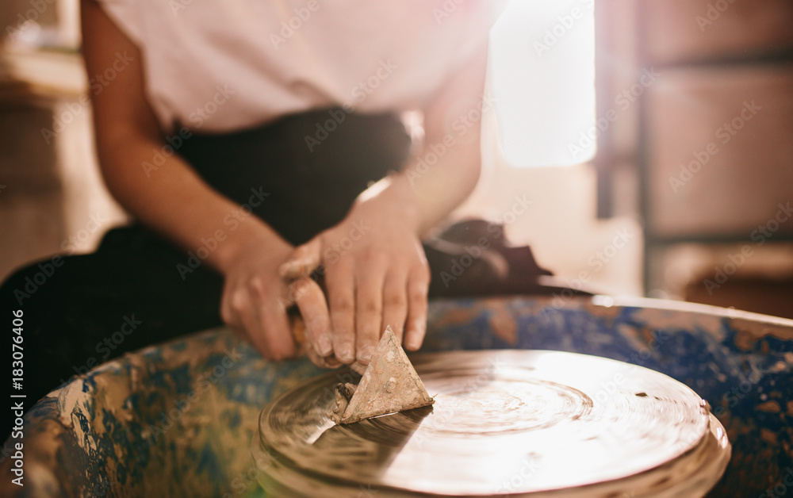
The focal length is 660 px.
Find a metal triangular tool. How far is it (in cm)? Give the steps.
Position in the image: (381, 386)
Edges: (334, 421), (411, 363)
Size in pixels = √((411 − 334)² + (421 − 363)²) = 96 px
Real size ≈ 6.5 cm
Depth = focal length × real size ÷ size in pixels = 660 × 6.5 ÷ 96 = 44.7 cm
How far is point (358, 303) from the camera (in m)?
0.505
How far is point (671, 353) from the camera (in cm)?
62.3
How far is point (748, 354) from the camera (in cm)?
56.9
